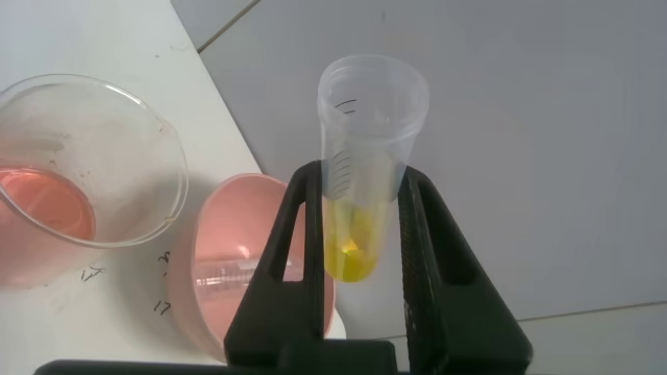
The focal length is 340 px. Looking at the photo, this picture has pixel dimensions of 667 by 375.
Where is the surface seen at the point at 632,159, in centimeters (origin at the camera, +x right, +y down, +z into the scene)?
(23.6, -2.5, 26.3)

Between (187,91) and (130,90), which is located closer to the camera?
(130,90)

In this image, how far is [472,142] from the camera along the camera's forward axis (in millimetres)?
301

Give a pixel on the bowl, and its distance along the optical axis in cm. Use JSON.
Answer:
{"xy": [230, 229], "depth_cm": 29.8}

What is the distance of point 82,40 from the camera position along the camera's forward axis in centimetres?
26.7

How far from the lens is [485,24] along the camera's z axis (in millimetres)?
266

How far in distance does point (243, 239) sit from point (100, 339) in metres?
0.126

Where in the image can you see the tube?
(371,104)

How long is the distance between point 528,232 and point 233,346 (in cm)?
31.7

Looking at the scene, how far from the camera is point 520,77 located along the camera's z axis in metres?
0.270

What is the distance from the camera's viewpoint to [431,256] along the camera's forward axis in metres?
0.086

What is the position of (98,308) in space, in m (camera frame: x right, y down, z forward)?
(-0.150, 0.076, 0.215)

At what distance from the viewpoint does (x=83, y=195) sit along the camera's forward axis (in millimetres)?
225

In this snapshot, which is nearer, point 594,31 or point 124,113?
point 124,113

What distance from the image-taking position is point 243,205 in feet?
0.960

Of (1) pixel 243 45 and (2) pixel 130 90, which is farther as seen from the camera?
(1) pixel 243 45

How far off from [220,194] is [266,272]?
0.176 m

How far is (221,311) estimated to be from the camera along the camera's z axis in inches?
10.74

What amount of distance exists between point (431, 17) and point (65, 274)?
0.324 meters
